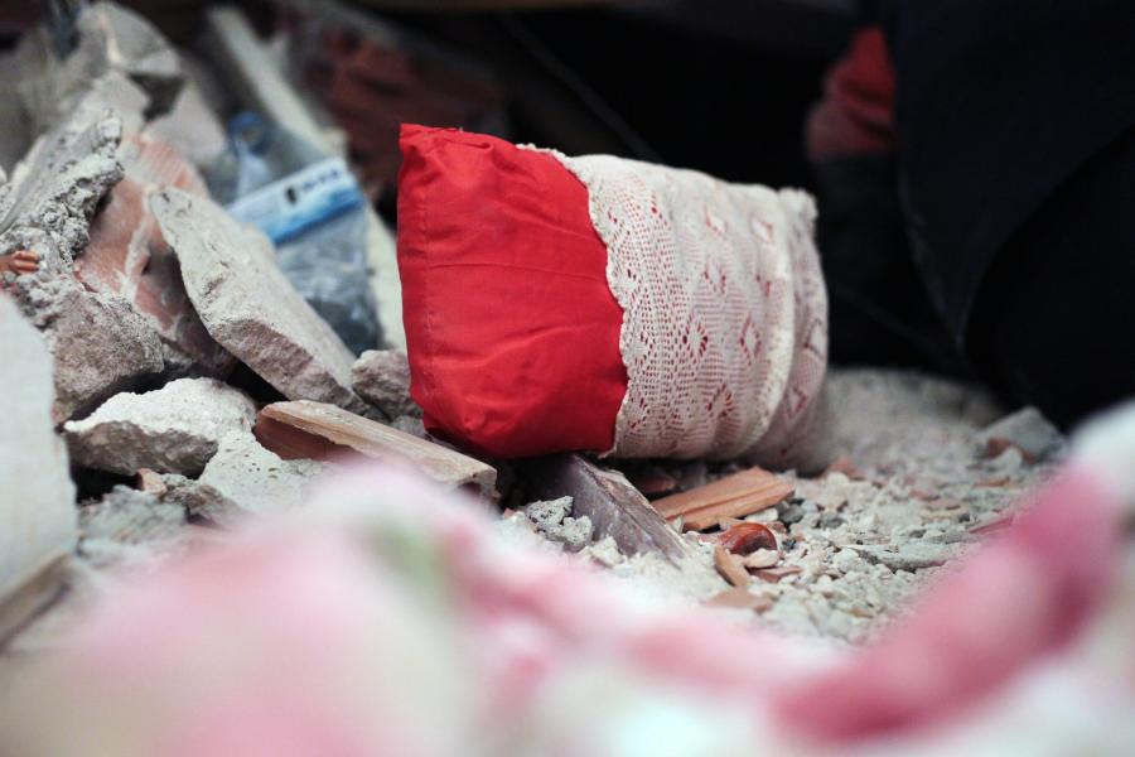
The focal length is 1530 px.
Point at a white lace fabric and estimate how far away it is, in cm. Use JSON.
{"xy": [710, 312], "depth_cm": 129.7}
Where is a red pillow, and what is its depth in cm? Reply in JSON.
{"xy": [505, 297], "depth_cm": 117.7}
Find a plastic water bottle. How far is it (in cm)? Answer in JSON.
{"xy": [302, 220], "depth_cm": 165.0}
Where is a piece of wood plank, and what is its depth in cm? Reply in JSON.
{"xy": [302, 123], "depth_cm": 197.3}
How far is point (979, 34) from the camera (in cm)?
158.0
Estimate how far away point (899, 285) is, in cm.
205.6
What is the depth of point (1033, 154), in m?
1.475
